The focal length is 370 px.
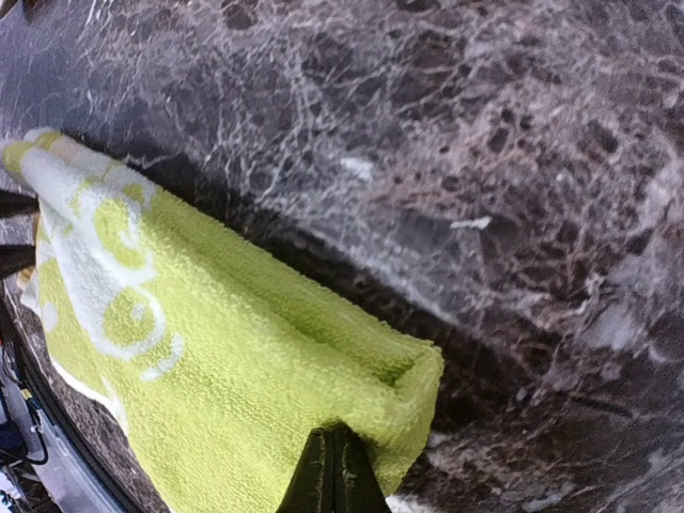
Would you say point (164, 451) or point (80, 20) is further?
point (80, 20)

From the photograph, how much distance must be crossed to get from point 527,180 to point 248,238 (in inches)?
2.95

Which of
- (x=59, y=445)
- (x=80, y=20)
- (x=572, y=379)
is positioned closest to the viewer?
(x=572, y=379)

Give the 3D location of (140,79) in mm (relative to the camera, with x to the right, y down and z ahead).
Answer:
(-77, -72, 122)

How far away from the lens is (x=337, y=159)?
87mm

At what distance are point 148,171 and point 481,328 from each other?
124 mm

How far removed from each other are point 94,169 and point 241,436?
118 mm

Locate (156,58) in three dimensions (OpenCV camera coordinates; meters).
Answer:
(-0.068, -0.077, 0.116)

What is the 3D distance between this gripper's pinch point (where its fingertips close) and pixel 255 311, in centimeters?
4.3

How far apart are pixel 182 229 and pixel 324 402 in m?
0.066

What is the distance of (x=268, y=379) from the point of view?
0.095 meters

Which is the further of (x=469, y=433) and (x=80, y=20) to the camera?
(x=80, y=20)

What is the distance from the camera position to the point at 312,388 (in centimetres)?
8.7

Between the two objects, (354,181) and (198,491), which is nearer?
(354,181)

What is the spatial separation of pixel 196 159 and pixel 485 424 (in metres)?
0.114

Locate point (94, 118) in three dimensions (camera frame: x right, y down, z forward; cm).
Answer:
(-11.6, -6.8, 14.4)

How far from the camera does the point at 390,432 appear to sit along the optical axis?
7.4cm

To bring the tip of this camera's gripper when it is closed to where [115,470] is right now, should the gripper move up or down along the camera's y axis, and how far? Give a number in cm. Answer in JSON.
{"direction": "down", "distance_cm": 10.5}

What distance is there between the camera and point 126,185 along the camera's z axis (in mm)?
117

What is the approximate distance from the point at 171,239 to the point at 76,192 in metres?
0.062

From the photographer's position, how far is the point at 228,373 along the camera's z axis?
0.334 feet

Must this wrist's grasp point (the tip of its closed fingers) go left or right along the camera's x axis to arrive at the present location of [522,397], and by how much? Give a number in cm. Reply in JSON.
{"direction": "right", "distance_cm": 4.3}

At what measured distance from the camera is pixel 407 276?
0.271 feet

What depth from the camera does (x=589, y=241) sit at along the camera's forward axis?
62mm

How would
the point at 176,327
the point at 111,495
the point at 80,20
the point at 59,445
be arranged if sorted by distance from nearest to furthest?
the point at 176,327
the point at 80,20
the point at 111,495
the point at 59,445

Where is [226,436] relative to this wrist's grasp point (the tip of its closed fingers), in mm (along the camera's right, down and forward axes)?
(-34, 5, 11)

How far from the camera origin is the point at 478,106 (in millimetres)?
69
